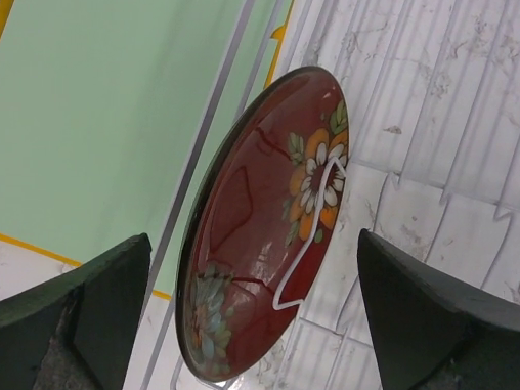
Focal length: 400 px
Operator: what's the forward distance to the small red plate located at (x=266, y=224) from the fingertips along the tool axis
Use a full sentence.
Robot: In the pointing direction, the distance still to close between the jaws and the small red plate located at (x=266, y=224) is 0.038 m.
